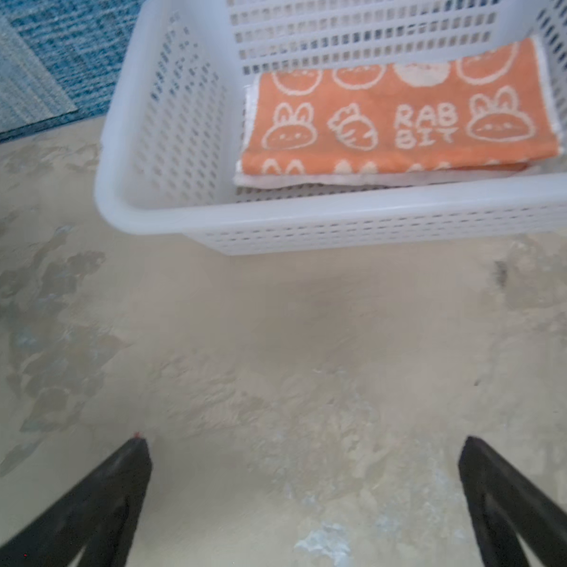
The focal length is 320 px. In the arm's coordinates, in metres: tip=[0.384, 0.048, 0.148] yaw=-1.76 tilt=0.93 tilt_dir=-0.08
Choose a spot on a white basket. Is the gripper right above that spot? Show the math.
White basket: at (347, 206)
Going straight down, the gripper lands at: (331, 453)
Error right in the picture: about 0.020 m
Error up in the picture: about 0.105 m
Picture right, in the arm's axes = (cos(yaw), sin(yaw)) = (cos(-1.76), sin(-1.76)) = (-0.188, -0.982)
Picture up, in the arm's axes = (-sin(yaw), cos(yaw)) = (0.982, -0.188)
Move = error right * picture right + error up * picture up = 0.020 * (-0.188, -0.982) + 0.105 * (0.982, -0.188) = (0.099, -0.039) m
New position = tip + move = (0.384, 0.048) + (0.099, -0.039) = (0.483, 0.009) m
Length of the move = sqrt(0.099^2 + (-0.039)^2) = 0.106 m
Lined up (within 0.02 m)? 0.106 >= 0.02, so no
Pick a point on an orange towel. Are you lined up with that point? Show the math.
Orange towel: at (392, 123)
Going straight down, the gripper lands at: (331, 453)
Error right in the picture: about 0.069 m
Error up in the picture: about 0.247 m
Picture right, in the arm's axes = (cos(yaw), sin(yaw)) = (cos(-1.76), sin(-1.76)) = (-0.188, -0.982)
Picture up, in the arm's axes = (-sin(yaw), cos(yaw)) = (0.982, -0.188)
Move = error right * picture right + error up * picture up = 0.069 * (-0.188, -0.982) + 0.247 * (0.982, -0.188) = (0.230, -0.114) m
New position = tip + move = (0.384, 0.048) + (0.230, -0.114) = (0.614, -0.066) m
Length of the move = sqrt(0.230^2 + (-0.114)^2) = 0.257 m
Lined up (within 0.02 m)? 0.257 >= 0.02, so no
